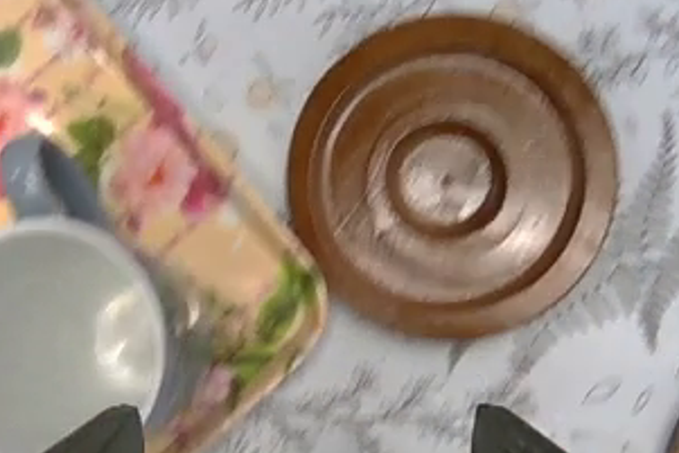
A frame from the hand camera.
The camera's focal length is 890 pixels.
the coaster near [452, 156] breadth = 0.107 m
